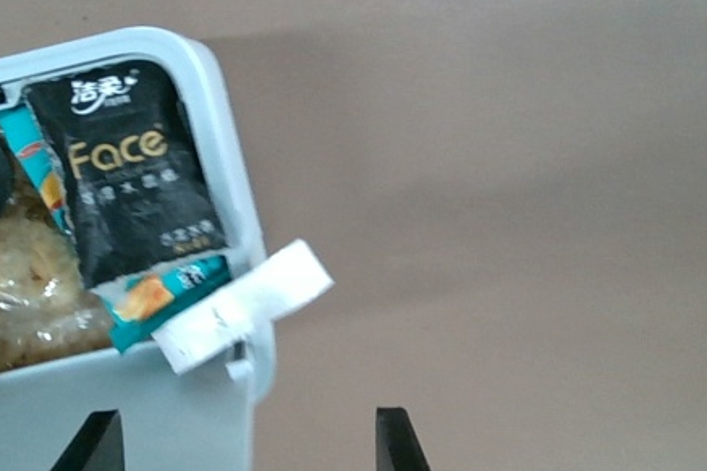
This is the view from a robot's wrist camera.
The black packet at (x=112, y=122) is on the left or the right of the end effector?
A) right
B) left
B

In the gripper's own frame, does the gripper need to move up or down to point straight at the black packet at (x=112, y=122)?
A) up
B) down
A

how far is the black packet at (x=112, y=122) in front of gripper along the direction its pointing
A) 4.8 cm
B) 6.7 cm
A

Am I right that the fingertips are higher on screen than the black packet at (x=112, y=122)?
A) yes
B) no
B

